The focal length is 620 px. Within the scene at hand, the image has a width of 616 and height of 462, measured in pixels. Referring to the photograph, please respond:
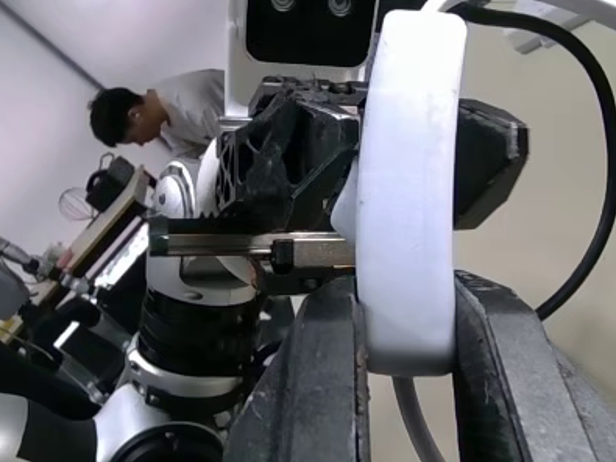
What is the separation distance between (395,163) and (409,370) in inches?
1.16

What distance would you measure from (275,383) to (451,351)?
2.5 cm

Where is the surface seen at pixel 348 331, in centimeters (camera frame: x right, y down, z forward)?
(0.5, 1.3, 7.7)

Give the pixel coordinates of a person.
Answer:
[161,116]

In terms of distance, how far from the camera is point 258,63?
0.641 ft

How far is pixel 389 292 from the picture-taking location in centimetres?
8.4

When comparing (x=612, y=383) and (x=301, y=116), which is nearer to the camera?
(x=301, y=116)

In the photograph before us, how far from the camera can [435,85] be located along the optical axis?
94mm

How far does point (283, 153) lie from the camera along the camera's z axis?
0.544ft

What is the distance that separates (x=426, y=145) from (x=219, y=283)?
0.227 meters

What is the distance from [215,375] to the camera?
32.5 cm

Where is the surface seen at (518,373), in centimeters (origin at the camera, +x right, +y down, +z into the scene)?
(2.3, 1.6, 6.7)

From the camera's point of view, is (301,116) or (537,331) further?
(301,116)

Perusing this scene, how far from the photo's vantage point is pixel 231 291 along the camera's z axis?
12.15 inches

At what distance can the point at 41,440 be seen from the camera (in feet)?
1.015

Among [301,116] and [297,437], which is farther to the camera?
[301,116]

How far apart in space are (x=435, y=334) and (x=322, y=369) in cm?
1.9

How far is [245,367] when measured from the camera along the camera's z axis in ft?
1.094

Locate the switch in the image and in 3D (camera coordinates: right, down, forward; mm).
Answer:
(407, 209), at (14, -3, 86)
